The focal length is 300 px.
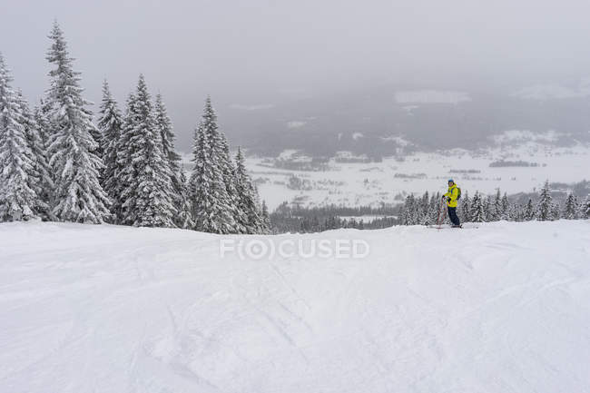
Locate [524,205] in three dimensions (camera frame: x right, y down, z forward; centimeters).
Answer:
(4840, 192, 6338)

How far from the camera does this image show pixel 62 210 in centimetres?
1980

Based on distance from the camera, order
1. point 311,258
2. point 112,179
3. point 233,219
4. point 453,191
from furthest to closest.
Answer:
point 233,219 > point 112,179 > point 453,191 > point 311,258

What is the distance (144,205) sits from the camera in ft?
73.0

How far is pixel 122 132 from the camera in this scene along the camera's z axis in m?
23.4

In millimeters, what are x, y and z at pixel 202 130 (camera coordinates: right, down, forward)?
(-8193, -5892, 26688)

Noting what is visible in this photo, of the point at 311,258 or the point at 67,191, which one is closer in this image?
the point at 311,258

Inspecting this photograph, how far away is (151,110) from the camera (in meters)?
22.9

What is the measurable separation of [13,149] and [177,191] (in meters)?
11.4

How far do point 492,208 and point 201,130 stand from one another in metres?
47.9

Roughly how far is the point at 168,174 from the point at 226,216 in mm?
6155

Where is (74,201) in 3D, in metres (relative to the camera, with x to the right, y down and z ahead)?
(-13.90, 0.29, 18.95)

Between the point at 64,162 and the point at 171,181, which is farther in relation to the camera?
the point at 171,181

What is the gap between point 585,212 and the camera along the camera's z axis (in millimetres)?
29000

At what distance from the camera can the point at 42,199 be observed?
2312 cm

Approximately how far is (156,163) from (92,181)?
4.39 metres

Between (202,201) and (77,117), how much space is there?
431 inches

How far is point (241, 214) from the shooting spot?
30859 millimetres

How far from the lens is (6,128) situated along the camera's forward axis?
19203 millimetres

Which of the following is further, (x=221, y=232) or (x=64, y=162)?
(x=221, y=232)

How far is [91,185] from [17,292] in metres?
15.8

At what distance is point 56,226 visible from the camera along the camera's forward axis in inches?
497

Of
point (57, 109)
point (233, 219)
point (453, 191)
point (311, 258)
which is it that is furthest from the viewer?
point (233, 219)
